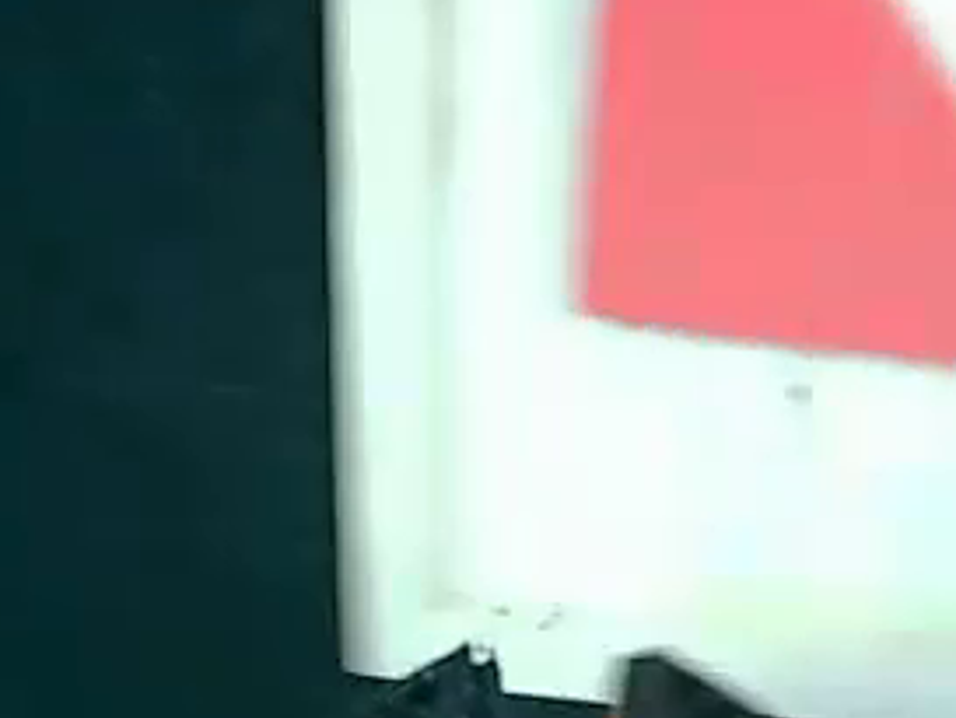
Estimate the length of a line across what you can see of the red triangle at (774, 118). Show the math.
Real size ≈ 4.4 cm
Edge pixels: (582, 257), (909, 22)
Apparent size = √((909 − 582)² + (257 − 22)²) = 403 px
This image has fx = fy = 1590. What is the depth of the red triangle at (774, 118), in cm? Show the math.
Distance from the camera = focal length × real size / apparent size = 1590 × 4.4 / 403 = 17.4 cm
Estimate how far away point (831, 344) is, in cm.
18.6
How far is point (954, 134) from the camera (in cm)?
17.5
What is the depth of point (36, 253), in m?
0.187
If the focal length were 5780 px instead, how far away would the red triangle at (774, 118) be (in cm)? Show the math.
Distance from the camera = focal length × real size / apparent size = 5780 × 4.4 / 403 = 63.1 cm
